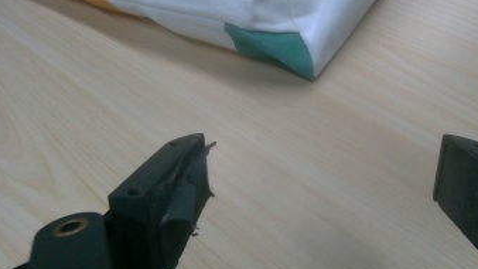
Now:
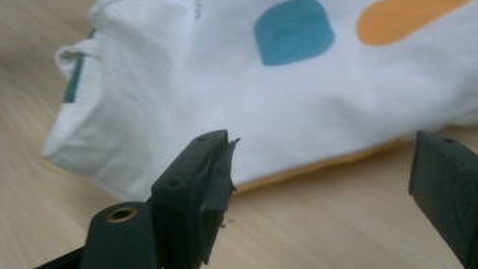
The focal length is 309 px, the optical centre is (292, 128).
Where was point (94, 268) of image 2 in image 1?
on the gripper
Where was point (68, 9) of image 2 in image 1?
out of view
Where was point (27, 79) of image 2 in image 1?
out of view
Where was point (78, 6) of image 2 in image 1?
out of view
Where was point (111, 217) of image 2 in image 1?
on the gripper
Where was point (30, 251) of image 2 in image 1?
out of view
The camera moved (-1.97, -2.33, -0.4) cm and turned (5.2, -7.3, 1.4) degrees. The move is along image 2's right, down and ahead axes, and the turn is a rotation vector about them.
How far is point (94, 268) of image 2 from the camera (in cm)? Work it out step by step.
Match in image 1: it moves with the camera, so can't triangulate
Estimated depth ≈ 5.1 cm
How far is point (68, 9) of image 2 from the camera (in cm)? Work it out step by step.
Match in image 1: out of view, so can't triangulate
Estimated depth ≈ 35.2 cm
